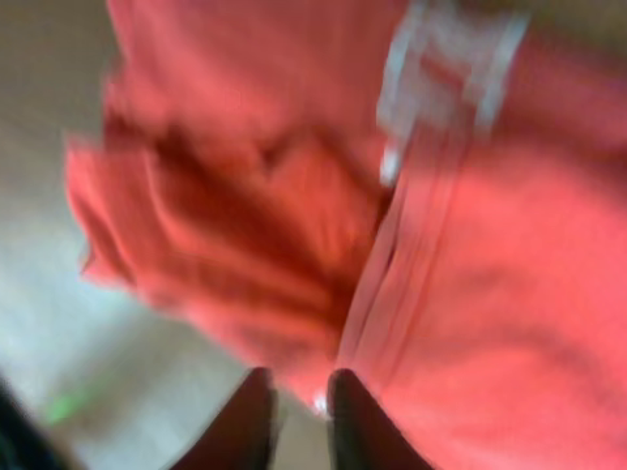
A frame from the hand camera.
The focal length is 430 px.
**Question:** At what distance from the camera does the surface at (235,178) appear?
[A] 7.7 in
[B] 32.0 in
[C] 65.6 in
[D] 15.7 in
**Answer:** [A] 7.7 in

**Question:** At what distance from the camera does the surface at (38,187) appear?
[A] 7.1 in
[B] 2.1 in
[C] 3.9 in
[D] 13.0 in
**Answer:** [D] 13.0 in

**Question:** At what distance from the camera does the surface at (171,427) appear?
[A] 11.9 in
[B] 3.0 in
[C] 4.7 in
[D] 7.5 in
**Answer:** [A] 11.9 in

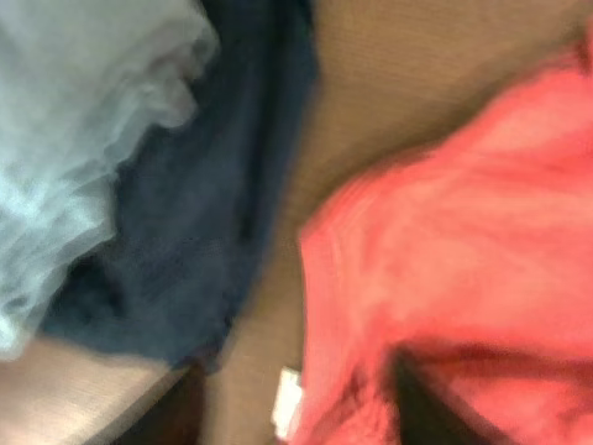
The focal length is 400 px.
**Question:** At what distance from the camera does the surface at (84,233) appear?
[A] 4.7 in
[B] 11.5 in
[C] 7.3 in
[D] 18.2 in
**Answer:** [C] 7.3 in

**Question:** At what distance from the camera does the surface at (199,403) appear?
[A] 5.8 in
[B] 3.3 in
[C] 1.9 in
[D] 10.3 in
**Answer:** [B] 3.3 in

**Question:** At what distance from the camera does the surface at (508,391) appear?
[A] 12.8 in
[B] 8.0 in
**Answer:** [B] 8.0 in

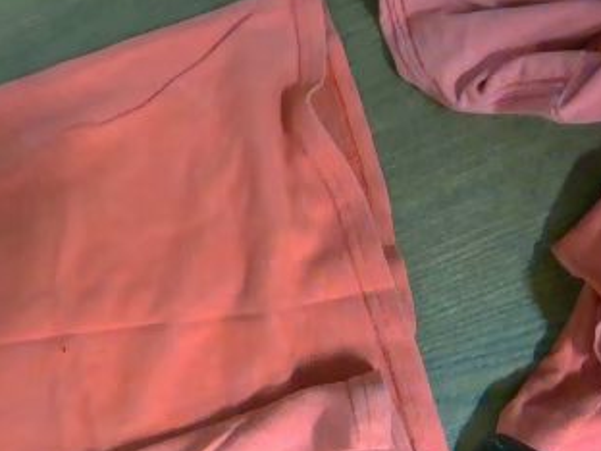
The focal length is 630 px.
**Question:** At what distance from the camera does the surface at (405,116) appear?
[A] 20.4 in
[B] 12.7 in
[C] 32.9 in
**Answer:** [B] 12.7 in

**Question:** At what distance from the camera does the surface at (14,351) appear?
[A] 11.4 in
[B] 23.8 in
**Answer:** [A] 11.4 in

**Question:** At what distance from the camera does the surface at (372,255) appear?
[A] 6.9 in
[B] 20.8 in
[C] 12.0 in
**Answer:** [C] 12.0 in

